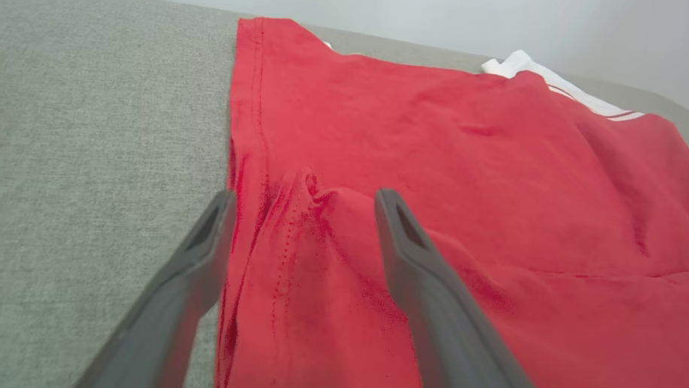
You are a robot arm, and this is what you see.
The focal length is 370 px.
1. How much distance separates the camera from the surface at column 208, row 52?
[1] 9.0 inches [2] 4.8 inches [3] 16.9 inches [4] 2.5 inches
[1]
2. How far is it from the surface at column 33, row 378 over to the surface at column 596, row 16?
[1] 13.9 inches [2] 30.4 inches
[2]
3. Tell me the distance from the camera to the surface at column 358, row 231.
[1] 6.0 inches [2] 3.4 inches
[1]
